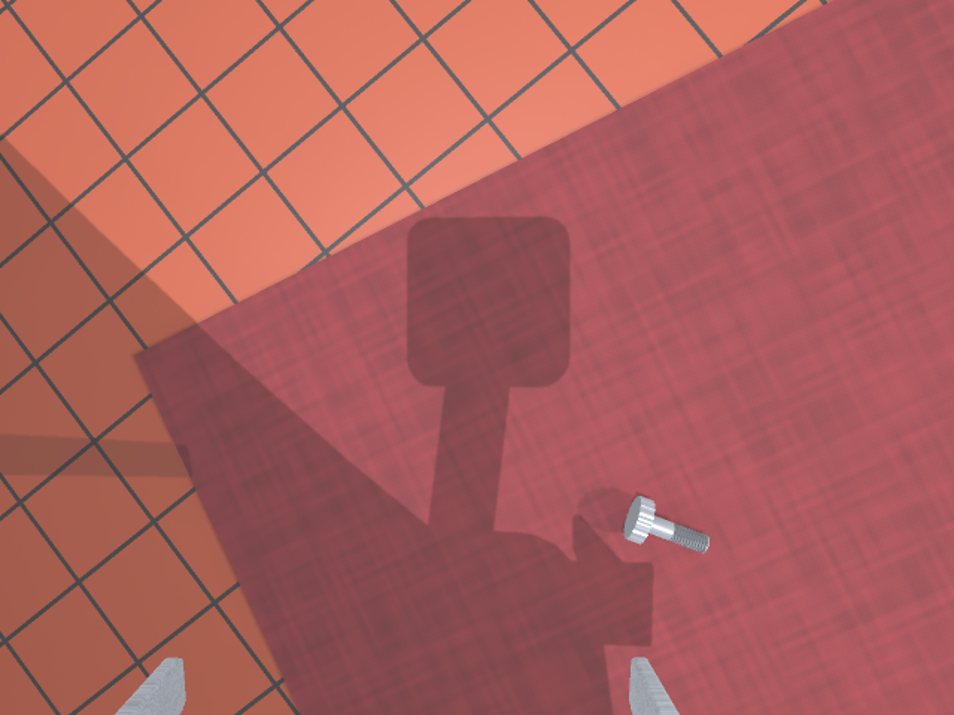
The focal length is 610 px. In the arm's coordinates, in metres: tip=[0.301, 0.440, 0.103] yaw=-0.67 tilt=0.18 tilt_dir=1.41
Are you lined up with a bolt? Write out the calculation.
Bolt: pixel (671, 531)
Where the gripper would land: (465, 518)
Gap right in the picture ≈ 0.066 m
Gap up in the picture ≈ 0.000 m
Picture right, in the arm's axes = (cos(yaw), sin(yaw)) = (cos(-0.67), sin(-0.67)) = (0.784, -0.621)
Picture up, in the arm's axes = (-sin(yaw), cos(yaw)) = (0.621, 0.784)
Move = gap right * picture right + gap up * picture up = 0.066 * (0.784, -0.621) + 0.000 * (0.621, 0.784) = (0.052, -0.041) m
Target = tip + move = (0.301, 0.440) + (0.052, -0.041) = (0.353, 0.399) m
Length of the move = sqrt(0.052^2 + (-0.041)^2) = 0.066 m
Lined up (within 0.02 m)? 0.066 >= 0.02, so no
